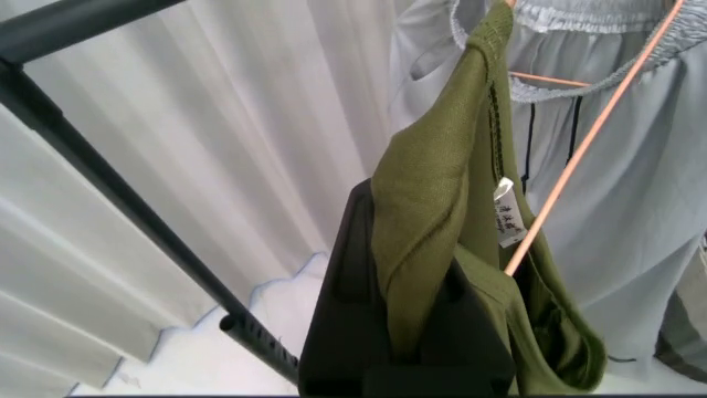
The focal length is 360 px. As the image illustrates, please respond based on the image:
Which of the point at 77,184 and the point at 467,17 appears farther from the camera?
the point at 77,184

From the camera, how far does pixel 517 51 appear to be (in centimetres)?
41.1

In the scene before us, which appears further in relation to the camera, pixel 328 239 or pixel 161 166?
pixel 328 239

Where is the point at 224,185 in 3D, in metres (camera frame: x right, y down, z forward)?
(-0.382, -0.053, 1.087)

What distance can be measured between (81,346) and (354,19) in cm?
138.2

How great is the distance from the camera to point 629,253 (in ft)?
1.584

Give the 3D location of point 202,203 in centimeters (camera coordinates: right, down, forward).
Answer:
(-45.8, 0.4, 110.8)

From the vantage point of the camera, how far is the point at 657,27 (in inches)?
11.81

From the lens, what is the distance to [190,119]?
92.2 cm

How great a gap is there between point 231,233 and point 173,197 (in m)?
0.241

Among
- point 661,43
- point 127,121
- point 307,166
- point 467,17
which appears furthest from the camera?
point 307,166

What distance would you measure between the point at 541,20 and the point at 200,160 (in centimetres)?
89.1

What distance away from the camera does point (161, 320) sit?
1.361m

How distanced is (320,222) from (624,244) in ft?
3.172

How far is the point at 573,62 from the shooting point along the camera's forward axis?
1.272ft

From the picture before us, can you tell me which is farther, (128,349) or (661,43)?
(128,349)

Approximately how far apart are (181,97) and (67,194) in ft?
1.277

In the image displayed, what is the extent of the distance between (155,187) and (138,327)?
634 millimetres

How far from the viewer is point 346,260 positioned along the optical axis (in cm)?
9.3

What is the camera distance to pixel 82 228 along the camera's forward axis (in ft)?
3.227

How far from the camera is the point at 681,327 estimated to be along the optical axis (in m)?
0.772

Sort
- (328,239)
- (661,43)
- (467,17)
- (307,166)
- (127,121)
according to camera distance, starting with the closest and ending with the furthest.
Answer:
(661,43)
(467,17)
(127,121)
(307,166)
(328,239)

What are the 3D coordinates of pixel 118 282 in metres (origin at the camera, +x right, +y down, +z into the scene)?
(-0.748, 0.256, 1.149)
